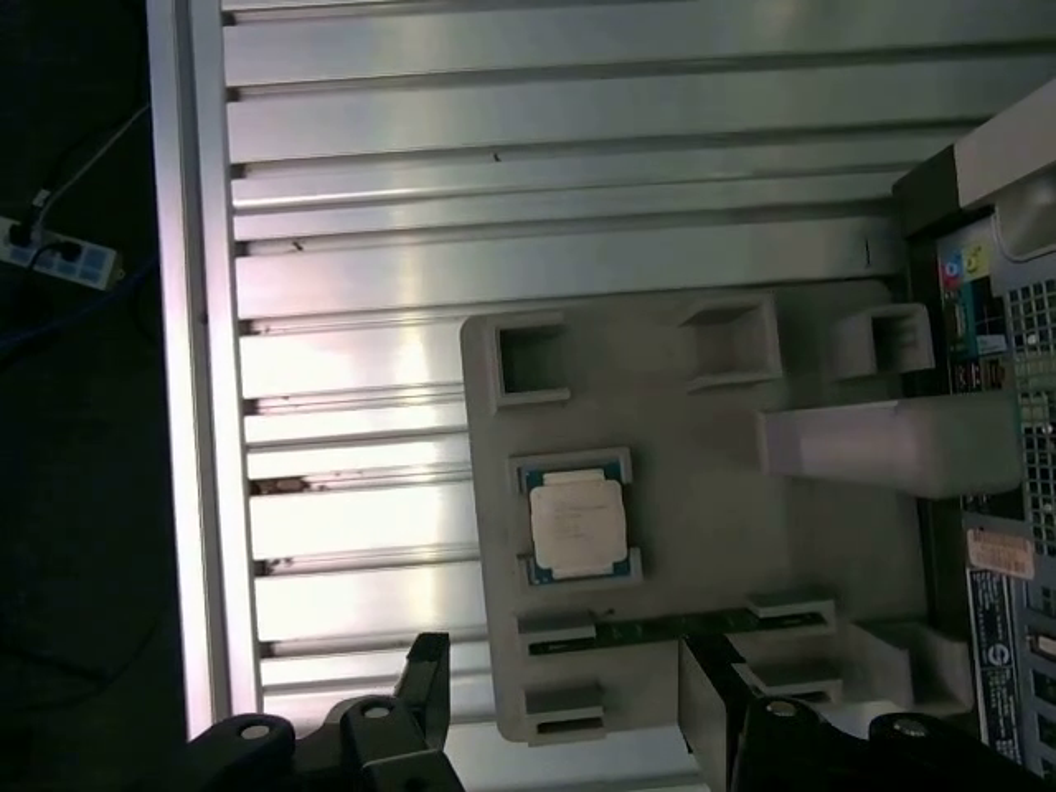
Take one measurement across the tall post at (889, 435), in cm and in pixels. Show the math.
Physical size: about 2.8 cm
Endpoints: (886, 400), (894, 489)
Size in pixels = sqrt((894 - 886)^2 + (489 - 400)^2) = 89 px
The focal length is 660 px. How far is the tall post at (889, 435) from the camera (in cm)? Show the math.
Distance = focal length * physical size / size in pixels = 660 * 2.8 / 89 = 20.8 cm
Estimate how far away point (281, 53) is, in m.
0.328
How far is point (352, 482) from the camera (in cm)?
32.2
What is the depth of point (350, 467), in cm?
32.2
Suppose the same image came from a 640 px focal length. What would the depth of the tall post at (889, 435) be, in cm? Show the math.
Distance = focal length * physical size / size in pixels = 640 * 2.8 / 89 = 20.1 cm
